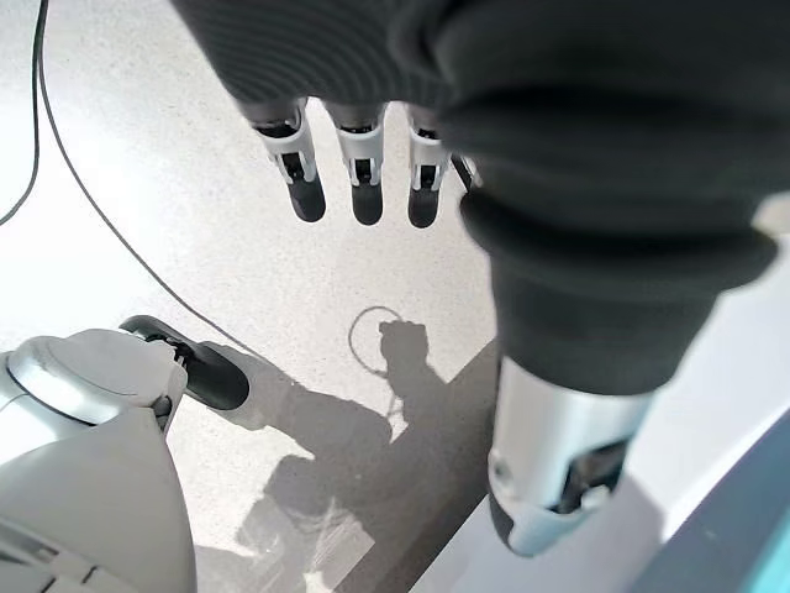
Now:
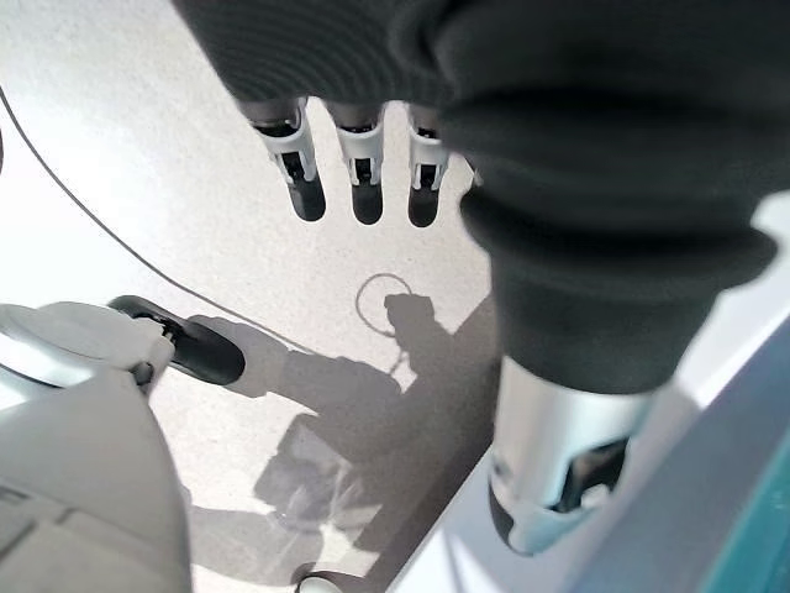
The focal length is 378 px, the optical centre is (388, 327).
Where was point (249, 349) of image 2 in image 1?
[255, 376]
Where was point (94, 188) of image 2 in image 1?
[127, 211]
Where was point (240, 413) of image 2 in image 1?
[237, 440]
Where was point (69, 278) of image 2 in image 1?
[90, 293]
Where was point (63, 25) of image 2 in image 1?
[119, 61]
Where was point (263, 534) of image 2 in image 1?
[245, 569]
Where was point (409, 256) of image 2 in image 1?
[418, 298]
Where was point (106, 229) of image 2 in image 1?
[133, 250]
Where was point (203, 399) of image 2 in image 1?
[202, 423]
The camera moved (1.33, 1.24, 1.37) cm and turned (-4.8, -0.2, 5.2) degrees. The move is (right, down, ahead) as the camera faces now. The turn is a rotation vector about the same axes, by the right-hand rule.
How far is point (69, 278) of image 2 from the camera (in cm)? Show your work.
Match in image 1: (90, 293)
Lens distortion: too large to triangulate
Depth by eye ≈ 52.8 cm
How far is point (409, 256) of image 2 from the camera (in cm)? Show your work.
Match in image 1: (418, 298)
Lens distortion: small
Corrected for the turn = (418, 298) rotated by (4.8, 0.2, -5.2) degrees = (415, 263)
Parallax in y = 263 - 256 = 7 px, too small to triangulate
Depth by eye ≈ 69.6 cm
